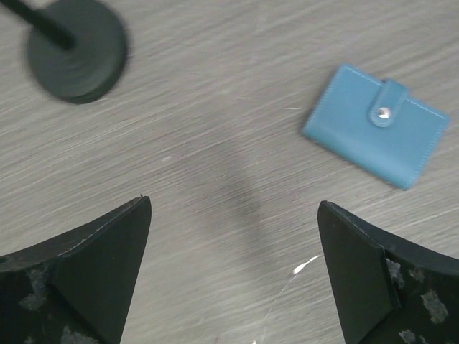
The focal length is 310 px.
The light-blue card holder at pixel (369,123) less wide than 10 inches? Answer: yep
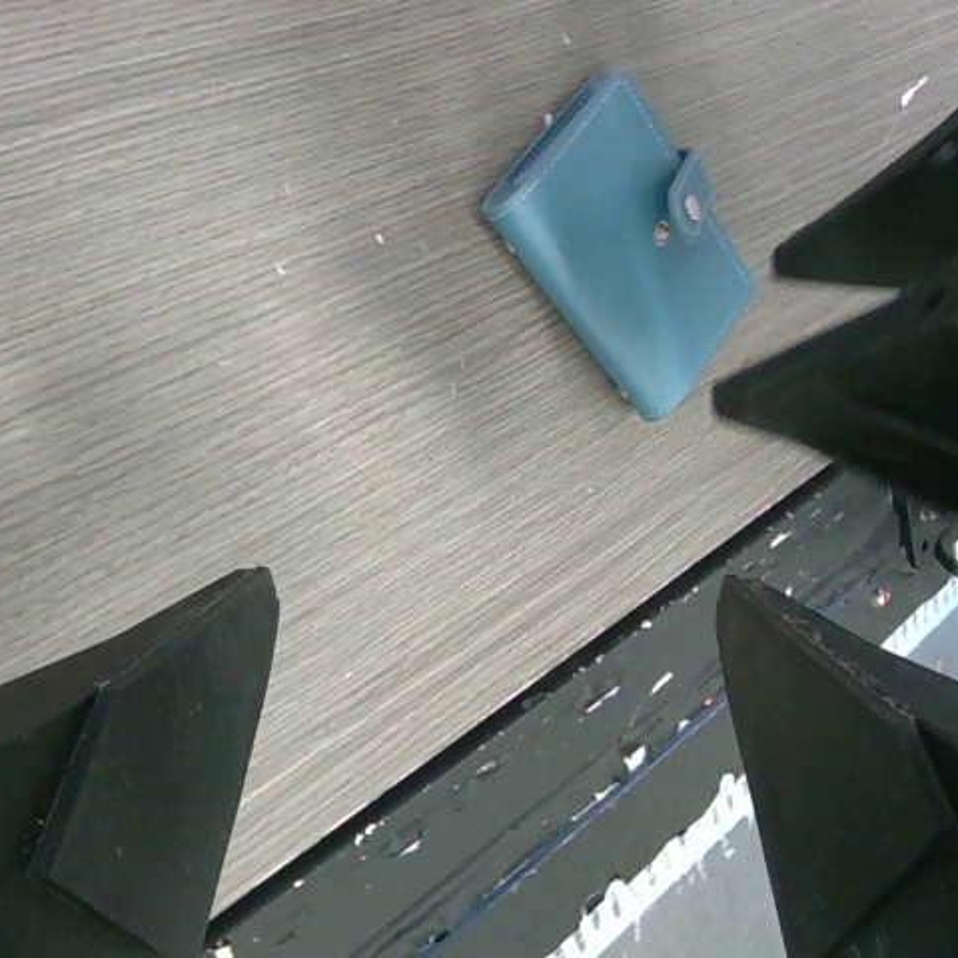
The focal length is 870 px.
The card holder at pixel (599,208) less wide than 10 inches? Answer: yep
